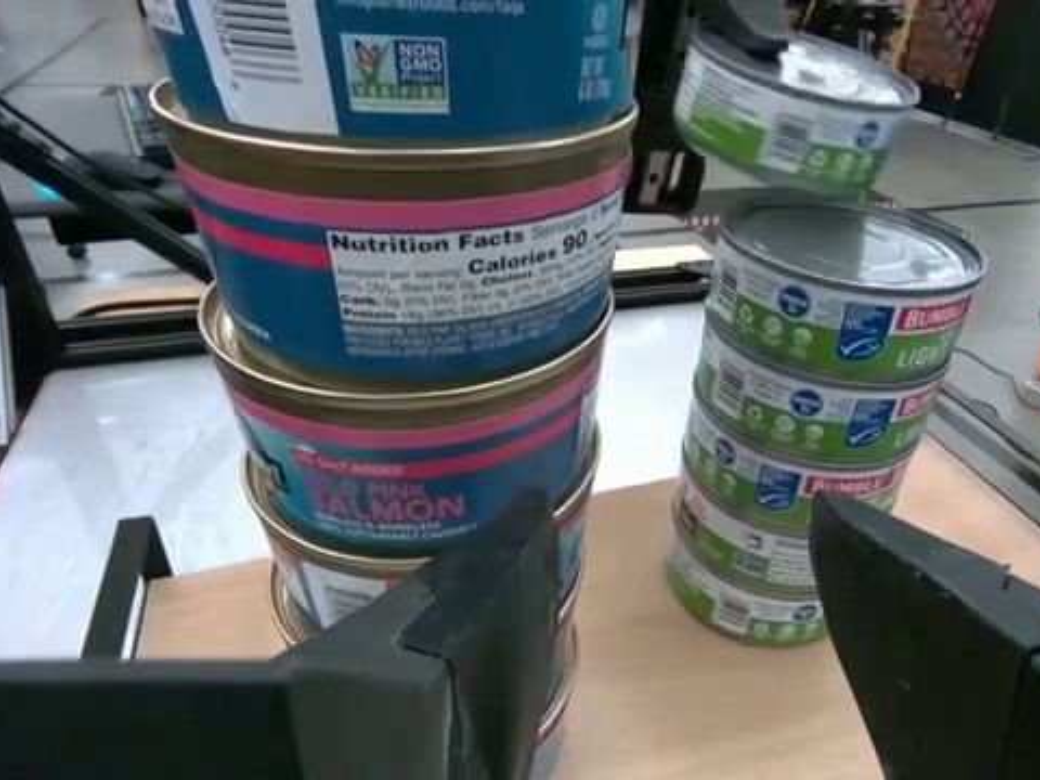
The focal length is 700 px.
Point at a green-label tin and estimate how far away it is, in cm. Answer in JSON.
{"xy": [824, 421], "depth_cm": 21.7}
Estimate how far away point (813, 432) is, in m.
0.220
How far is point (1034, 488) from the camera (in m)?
2.003
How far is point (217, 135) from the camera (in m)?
0.098
